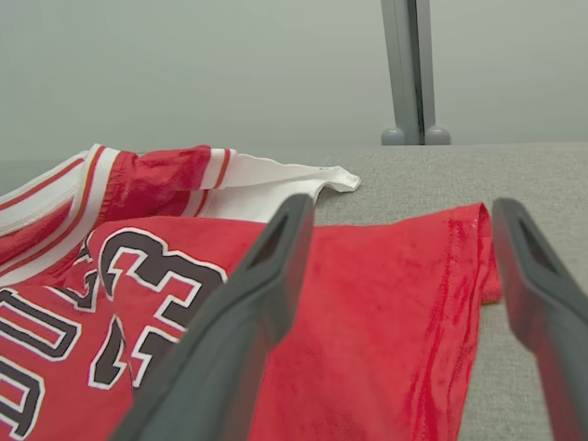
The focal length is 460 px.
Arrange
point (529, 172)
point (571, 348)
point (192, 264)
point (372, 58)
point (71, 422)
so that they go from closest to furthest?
point (571, 348)
point (71, 422)
point (192, 264)
point (529, 172)
point (372, 58)

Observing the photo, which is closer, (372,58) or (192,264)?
(192,264)

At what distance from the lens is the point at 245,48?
0.699 meters

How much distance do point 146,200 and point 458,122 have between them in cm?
48.9

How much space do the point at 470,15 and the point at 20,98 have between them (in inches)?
31.51

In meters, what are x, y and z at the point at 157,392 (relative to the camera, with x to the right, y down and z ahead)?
(-0.018, 0.023, 0.069)

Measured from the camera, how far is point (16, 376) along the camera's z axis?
26.0 cm

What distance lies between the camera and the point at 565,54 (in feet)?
1.736

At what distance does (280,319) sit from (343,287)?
0.526 feet

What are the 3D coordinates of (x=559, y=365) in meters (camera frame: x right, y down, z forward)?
(0.041, 0.023, 0.064)

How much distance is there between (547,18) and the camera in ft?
1.683

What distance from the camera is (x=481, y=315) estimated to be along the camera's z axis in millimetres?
221

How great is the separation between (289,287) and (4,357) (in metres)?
0.232

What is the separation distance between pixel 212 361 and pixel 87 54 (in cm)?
85.2

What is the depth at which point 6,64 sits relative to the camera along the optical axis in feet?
2.890

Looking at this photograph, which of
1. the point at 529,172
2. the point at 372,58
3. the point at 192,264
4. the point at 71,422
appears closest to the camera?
the point at 71,422

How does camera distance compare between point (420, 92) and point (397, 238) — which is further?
point (420, 92)

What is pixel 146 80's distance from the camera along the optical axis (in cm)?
79.6

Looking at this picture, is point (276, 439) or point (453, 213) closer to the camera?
point (276, 439)

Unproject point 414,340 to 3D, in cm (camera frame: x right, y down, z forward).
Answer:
(5.8, 5.8, 21.7)

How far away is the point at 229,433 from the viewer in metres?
0.069

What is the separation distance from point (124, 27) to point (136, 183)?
544 mm

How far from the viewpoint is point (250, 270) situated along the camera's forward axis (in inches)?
3.51
